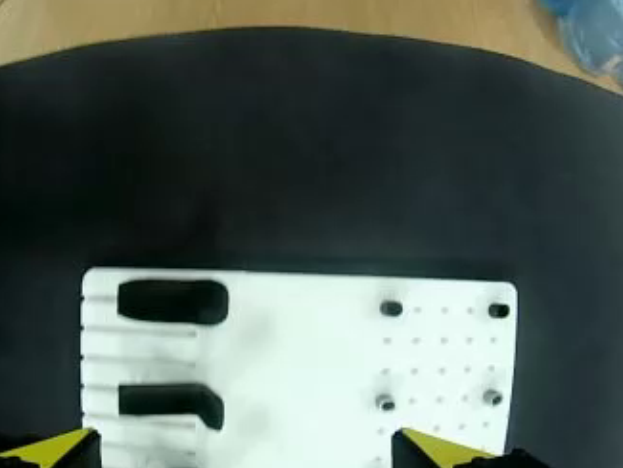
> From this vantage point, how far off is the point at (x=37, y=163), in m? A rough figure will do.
0.25
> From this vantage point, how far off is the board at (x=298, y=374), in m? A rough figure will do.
0.24
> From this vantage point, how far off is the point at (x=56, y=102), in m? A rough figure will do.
0.26
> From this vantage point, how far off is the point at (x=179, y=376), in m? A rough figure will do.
0.23
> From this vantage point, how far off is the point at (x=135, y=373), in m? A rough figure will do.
0.23
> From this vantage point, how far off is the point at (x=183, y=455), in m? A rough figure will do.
0.22
